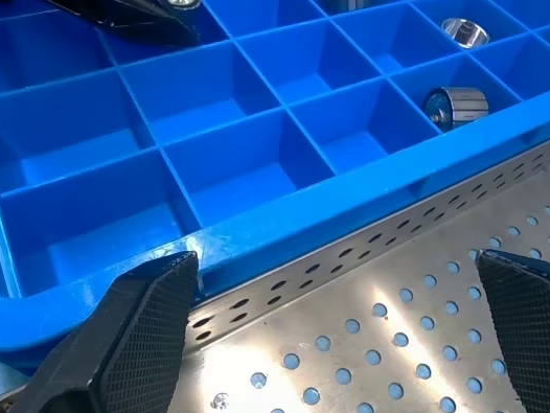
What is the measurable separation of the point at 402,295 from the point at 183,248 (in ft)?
0.378

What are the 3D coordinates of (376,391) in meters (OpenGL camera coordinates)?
(0.042, -0.076, -0.164)

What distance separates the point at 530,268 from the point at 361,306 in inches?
4.30

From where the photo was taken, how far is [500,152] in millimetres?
178

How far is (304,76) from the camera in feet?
0.833

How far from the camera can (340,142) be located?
22.9 centimetres

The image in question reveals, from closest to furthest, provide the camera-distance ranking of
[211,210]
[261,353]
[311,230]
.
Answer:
[311,230], [261,353], [211,210]

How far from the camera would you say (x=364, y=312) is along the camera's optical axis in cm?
18.3

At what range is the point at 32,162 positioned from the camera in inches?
7.88

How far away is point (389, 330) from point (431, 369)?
0.077 feet

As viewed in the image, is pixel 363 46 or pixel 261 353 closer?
pixel 261 353

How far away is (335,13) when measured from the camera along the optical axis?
0.269 metres

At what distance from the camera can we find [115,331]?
6.5 cm

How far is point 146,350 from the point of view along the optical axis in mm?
72

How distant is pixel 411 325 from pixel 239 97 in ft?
0.486

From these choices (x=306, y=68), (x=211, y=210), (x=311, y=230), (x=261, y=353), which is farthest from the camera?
(x=306, y=68)

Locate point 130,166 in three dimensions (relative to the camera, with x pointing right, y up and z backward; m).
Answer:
(-0.058, 0.016, -0.167)

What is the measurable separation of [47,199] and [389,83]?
0.542 feet

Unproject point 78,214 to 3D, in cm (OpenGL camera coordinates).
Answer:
(-8.2, -0.4, -17.3)

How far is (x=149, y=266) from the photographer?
8.9 centimetres

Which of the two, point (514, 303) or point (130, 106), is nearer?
point (514, 303)

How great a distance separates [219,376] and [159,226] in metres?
0.071
